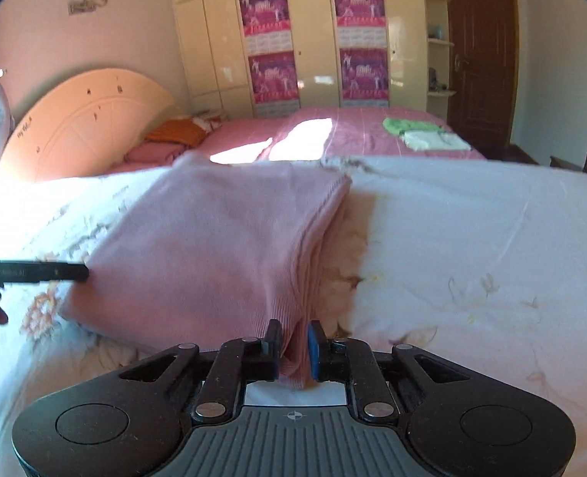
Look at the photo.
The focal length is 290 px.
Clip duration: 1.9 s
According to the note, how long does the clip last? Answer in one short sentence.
The clip lasts 1.9 s.
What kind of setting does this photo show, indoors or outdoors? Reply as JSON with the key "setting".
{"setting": "indoors"}
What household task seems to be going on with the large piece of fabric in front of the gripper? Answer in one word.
Folding
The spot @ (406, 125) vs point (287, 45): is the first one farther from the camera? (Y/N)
N.
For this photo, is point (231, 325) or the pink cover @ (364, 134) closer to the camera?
Point (231, 325) is nearer.
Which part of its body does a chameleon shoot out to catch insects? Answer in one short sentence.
A chameleon shoots out its long, sticky tongue.
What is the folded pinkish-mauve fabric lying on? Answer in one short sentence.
It is lying on a pale, patterned surface.
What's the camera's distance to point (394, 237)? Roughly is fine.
About 252 millimeters from the camera.
